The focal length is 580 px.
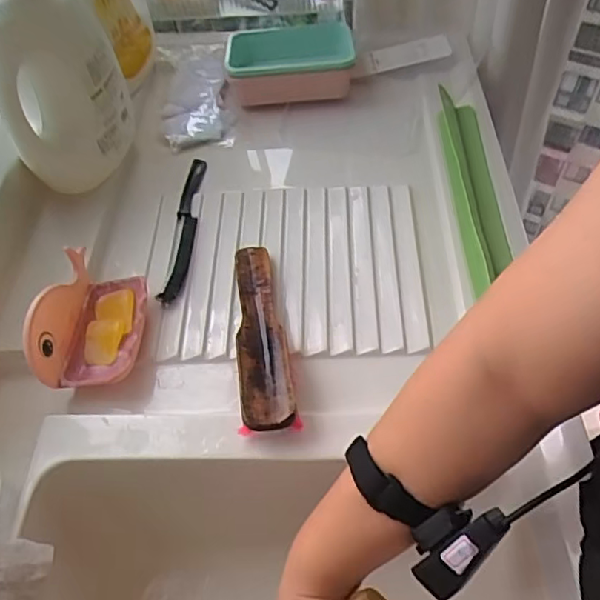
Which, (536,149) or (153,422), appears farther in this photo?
(536,149)

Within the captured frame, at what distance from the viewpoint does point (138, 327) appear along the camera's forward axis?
578mm

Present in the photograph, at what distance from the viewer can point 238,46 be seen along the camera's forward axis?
850 mm

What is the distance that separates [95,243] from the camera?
0.763 m

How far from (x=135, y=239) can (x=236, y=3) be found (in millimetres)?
405

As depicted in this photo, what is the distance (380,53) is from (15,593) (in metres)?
0.767

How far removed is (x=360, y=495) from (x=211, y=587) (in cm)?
30.4

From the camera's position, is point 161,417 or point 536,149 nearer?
point 161,417

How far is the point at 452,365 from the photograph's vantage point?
0.383 meters

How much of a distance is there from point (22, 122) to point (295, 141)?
1.189 feet

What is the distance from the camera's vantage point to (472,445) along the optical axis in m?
0.378

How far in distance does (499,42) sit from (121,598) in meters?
0.851

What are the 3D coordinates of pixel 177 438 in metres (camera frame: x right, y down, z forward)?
(-0.110, 0.125, 0.519)

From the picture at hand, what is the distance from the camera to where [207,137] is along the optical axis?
2.545 feet

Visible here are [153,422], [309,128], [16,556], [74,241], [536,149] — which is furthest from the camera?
[536,149]

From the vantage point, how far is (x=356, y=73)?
79.0 cm

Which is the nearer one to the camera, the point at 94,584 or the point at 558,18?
the point at 94,584

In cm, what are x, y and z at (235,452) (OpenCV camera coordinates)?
(-5.6, 13.4, 50.8)

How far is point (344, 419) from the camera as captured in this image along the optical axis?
1.702 feet

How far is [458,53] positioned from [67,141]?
0.537 m

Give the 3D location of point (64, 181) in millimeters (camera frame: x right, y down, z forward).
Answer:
(-282, -142, 693)

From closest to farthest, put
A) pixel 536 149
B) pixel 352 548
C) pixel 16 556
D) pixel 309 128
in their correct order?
pixel 352 548 → pixel 16 556 → pixel 309 128 → pixel 536 149

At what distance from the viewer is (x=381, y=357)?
1.851 ft
